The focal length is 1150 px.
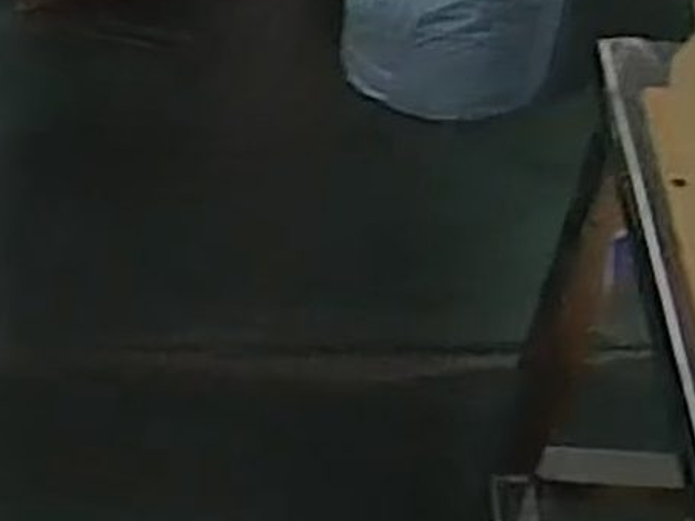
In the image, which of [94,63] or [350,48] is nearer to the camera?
[350,48]

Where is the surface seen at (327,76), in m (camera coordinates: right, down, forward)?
(-0.037, -0.334, 2.067)

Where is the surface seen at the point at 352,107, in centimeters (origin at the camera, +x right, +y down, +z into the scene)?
(0.7, -27.5, 205.3)

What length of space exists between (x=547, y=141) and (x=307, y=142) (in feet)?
1.420

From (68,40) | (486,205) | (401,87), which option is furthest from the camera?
(68,40)

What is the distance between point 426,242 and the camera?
2.049 m

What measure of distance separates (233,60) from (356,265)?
0.456 metres

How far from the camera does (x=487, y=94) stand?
189.7cm

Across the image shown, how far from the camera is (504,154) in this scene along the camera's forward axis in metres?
1.991

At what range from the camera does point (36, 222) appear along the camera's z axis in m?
2.302

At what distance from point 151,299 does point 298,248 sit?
13.19 inches

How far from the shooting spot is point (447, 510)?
4.628 ft

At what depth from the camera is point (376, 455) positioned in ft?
4.853

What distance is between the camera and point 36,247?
230.5 centimetres

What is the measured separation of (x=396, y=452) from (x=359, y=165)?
0.729 meters

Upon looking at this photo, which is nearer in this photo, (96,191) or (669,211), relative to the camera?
(669,211)

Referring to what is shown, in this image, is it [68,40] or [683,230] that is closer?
[683,230]

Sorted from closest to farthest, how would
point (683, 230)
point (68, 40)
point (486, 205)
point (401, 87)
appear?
point (683, 230) → point (401, 87) → point (486, 205) → point (68, 40)

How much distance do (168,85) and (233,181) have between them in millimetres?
234

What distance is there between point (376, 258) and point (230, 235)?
0.297 m

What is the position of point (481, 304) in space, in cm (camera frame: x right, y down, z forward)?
(22.8, 7.4, 201.2)

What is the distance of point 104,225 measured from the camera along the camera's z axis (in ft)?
7.478

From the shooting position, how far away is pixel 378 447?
58.42 inches
